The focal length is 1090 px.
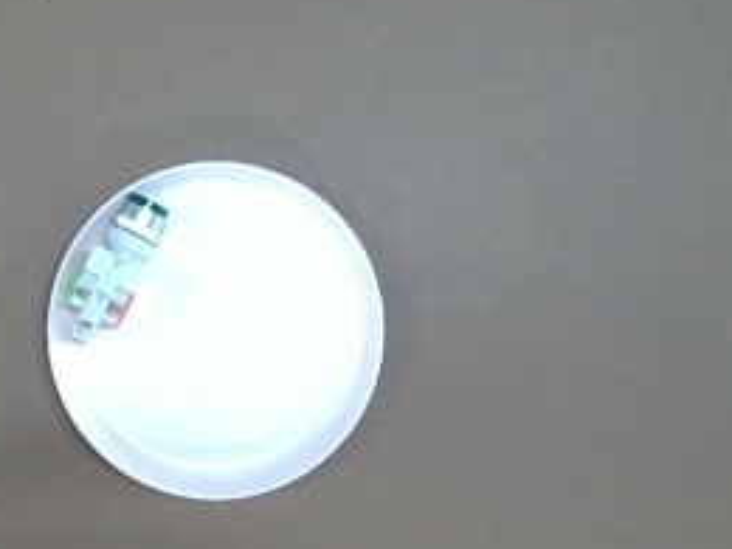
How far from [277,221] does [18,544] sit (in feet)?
0.769

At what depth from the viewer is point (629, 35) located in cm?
65.2

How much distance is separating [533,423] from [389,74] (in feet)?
0.694

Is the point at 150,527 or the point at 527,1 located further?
the point at 527,1

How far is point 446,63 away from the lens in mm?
634

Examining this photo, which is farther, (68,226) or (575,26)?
(575,26)

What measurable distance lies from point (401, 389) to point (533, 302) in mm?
89

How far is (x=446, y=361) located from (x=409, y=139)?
0.125m

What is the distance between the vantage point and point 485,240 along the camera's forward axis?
0.636m

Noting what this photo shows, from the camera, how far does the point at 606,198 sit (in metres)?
0.649

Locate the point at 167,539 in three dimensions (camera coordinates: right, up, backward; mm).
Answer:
(-112, -150, -602)

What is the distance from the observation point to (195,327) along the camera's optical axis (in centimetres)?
60.4

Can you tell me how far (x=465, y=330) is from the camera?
0.634 m

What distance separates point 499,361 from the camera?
0.637 metres

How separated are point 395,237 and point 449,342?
0.066 m

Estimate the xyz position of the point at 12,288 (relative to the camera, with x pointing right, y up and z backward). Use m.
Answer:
(-0.196, -0.007, -0.591)

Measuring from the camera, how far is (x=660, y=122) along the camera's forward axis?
0.654m

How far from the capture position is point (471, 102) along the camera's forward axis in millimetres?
637

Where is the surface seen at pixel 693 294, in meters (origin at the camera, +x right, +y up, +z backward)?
(0.183, -0.014, -0.656)

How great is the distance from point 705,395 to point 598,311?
80 mm

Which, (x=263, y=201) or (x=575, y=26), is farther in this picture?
(x=575, y=26)
